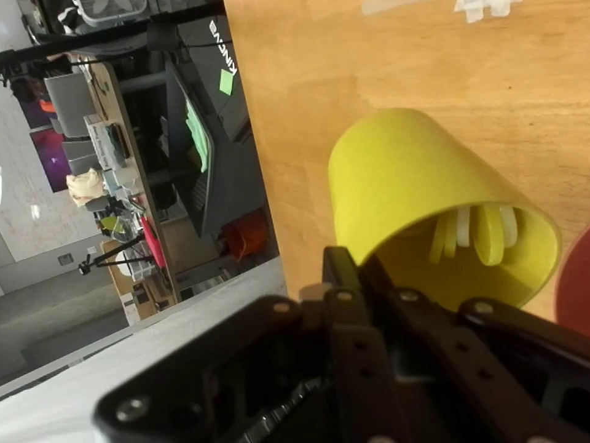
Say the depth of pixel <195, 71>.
It's roughly 75.3 in from the lens.

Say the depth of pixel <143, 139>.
It's roughly 117.7 in from the lens.

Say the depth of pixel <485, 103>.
It's roughly 12.3 in from the lens.

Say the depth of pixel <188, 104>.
It's roughly 79.3 in from the lens.

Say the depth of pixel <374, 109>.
It's roughly 16.4 in from the lens.

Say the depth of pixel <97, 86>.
It's roughly 98.2 in from the lens.

